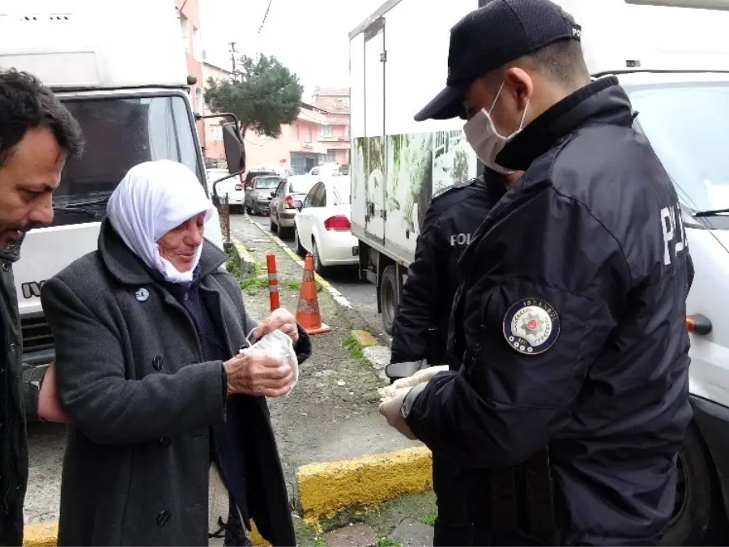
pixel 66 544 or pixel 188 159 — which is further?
pixel 188 159

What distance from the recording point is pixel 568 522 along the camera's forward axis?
153 cm

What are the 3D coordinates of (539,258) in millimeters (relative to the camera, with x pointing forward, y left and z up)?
(1388, -347, 29)

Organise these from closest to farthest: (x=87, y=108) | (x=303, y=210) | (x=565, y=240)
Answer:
(x=565, y=240), (x=87, y=108), (x=303, y=210)

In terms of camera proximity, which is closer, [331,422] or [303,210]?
[331,422]

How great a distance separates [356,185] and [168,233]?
6.14 meters

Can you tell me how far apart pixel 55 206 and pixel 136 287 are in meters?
2.90

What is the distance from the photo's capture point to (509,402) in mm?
1405

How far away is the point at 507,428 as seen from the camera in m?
1.41

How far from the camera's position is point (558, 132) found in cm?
156

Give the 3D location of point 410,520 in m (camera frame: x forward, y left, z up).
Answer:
(3.61, -0.24, -1.27)

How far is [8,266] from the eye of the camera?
2068 millimetres

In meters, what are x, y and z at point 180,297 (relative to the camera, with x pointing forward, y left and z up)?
(2.14, 0.55, -0.07)

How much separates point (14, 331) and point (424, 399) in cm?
117

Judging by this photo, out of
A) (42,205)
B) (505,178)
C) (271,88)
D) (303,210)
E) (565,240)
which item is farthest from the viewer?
(271,88)

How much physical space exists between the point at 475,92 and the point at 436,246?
1.35m

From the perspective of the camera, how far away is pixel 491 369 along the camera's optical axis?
4.71 feet

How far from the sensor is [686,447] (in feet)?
9.49

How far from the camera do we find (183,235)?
7.03 feet

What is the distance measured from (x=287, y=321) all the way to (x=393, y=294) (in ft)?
15.6

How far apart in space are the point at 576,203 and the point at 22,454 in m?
1.71

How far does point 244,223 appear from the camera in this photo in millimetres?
22261
